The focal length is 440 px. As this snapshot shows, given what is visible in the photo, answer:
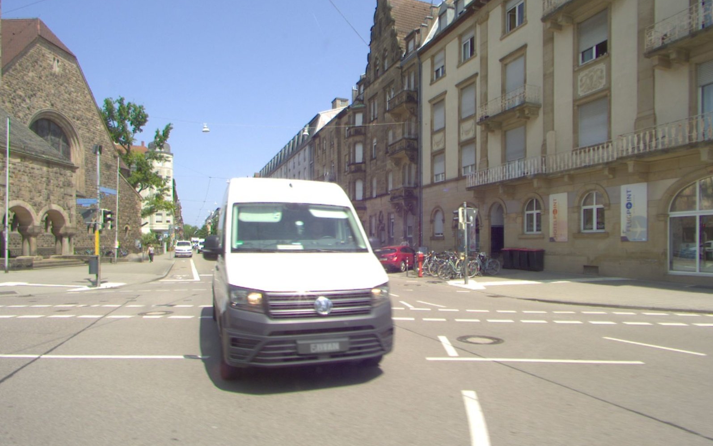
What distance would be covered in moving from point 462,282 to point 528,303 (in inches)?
223

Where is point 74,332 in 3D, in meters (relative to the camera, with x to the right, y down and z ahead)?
(-5.09, 1.91, 7.96)

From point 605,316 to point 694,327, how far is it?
65.8 inches

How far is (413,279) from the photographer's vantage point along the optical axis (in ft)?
68.6

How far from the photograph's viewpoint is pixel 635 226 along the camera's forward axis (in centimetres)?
1716

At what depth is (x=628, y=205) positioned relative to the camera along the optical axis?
57.3 ft

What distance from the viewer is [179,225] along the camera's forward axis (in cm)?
4626

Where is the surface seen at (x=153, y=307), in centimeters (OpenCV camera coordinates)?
(-533, 212, 1155)

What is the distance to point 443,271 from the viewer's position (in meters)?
20.2

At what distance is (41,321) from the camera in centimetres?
915

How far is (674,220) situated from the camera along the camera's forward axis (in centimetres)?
1633

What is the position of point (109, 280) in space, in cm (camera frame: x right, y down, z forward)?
(-1159, 261, 2078)

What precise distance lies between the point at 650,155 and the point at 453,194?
46.4ft

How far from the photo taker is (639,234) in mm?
16979

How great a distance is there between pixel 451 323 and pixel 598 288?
929 centimetres

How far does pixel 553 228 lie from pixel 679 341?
14535mm

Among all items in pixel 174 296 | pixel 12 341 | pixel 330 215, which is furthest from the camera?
pixel 174 296

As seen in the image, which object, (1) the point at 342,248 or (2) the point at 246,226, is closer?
(1) the point at 342,248

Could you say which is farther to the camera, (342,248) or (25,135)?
(25,135)

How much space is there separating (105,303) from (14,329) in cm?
389

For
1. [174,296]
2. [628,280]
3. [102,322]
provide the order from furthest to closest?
1. [628,280]
2. [174,296]
3. [102,322]

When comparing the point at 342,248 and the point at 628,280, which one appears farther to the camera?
the point at 628,280

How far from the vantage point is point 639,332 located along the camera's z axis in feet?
26.4
